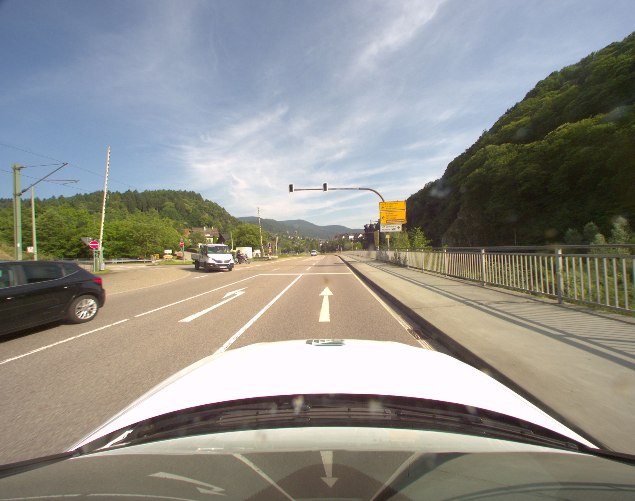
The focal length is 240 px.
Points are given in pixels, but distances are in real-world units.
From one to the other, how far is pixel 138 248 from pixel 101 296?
63.2m

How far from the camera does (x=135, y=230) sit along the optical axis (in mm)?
53404

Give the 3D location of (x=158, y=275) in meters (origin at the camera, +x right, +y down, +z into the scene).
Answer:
(-11.31, 1.80, 16.42)

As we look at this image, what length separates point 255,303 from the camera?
706 centimetres

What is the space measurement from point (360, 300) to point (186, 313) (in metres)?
4.74

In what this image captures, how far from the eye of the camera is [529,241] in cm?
6935

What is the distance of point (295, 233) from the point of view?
56.4m

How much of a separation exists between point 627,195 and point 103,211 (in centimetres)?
9245

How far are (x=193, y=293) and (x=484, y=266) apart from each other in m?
10.2

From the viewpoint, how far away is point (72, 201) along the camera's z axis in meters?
79.1

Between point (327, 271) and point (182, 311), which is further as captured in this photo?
point (327, 271)

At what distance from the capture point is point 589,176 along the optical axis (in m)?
58.8

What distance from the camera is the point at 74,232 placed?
57.4 meters

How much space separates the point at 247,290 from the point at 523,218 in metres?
97.0

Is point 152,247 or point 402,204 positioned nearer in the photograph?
point 402,204

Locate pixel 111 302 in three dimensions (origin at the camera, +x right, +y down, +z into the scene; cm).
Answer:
(-530, 133, 597)

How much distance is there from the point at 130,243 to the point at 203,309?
62976 millimetres

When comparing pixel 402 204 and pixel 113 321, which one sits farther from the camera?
pixel 402 204

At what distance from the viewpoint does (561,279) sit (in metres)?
4.95

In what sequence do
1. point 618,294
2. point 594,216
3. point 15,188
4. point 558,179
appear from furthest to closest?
1. point 558,179
2. point 594,216
3. point 15,188
4. point 618,294

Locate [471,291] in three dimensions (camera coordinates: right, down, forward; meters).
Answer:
(4.26, 1.20, 6.77)

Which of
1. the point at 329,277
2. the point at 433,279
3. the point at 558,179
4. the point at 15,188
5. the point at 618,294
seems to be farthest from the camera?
the point at 558,179

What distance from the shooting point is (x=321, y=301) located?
7147mm
